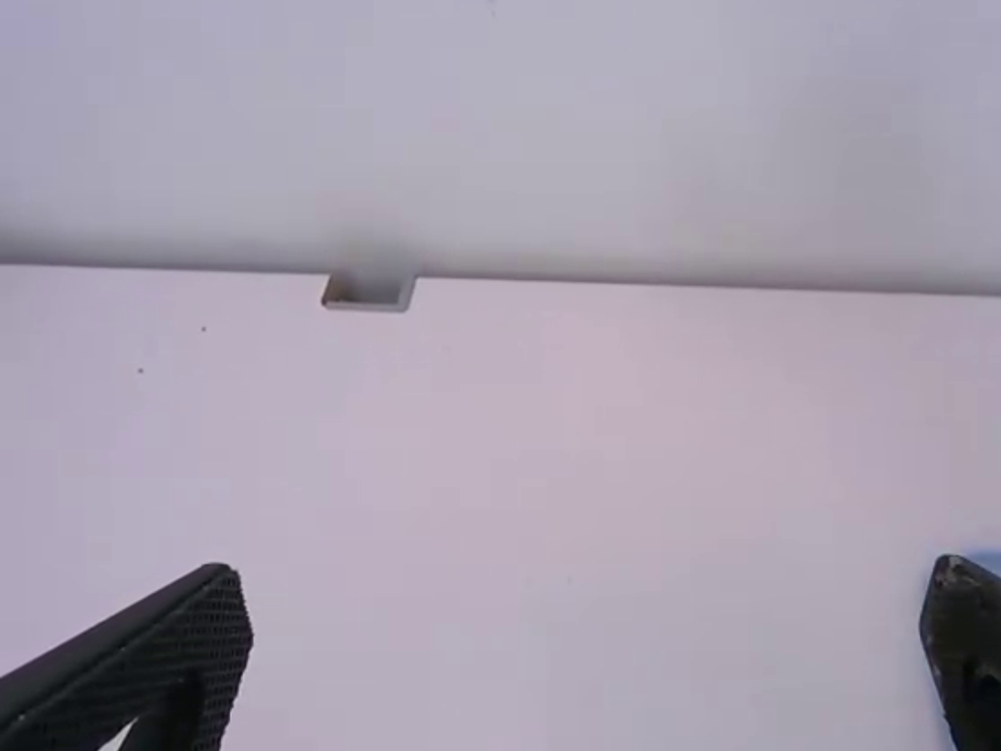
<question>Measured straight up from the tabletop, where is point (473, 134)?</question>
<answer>Point (473, 134) is 0.109 m above the tabletop.</answer>
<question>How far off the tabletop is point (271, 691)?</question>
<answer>Point (271, 691) is 0.000 m above the tabletop.</answer>
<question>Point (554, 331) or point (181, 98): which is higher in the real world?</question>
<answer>The one that's higher is point (181, 98).</answer>
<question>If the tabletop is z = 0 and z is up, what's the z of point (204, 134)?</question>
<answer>Measured up from the tabletop, point (204, 134) is at 0.106 m.</answer>
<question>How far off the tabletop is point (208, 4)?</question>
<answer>Measured up from the tabletop, point (208, 4) is at 0.193 m.</answer>
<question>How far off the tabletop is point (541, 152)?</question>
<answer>Relative to the tabletop, the height of point (541, 152) is 0.096 m.</answer>
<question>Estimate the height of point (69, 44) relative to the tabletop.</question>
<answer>Point (69, 44) is 0.169 m above the tabletop.</answer>
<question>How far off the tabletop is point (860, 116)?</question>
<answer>Point (860, 116) is 0.126 m above the tabletop.</answer>
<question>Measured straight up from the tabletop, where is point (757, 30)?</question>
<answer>Relative to the tabletop, the height of point (757, 30) is 0.177 m.</answer>
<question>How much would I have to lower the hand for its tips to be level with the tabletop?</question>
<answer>To bring its tips level with the tabletop, the hand must descend 0.286 m.</answer>
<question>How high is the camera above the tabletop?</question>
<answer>The camera is 0.383 m above the tabletop.</answer>
